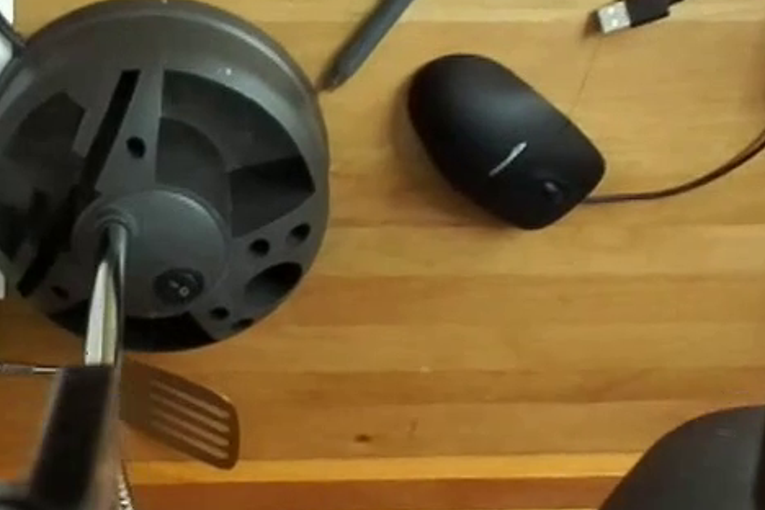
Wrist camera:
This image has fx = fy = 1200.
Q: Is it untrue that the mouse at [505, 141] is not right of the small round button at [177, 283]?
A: Yes
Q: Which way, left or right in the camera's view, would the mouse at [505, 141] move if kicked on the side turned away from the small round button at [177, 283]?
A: Left
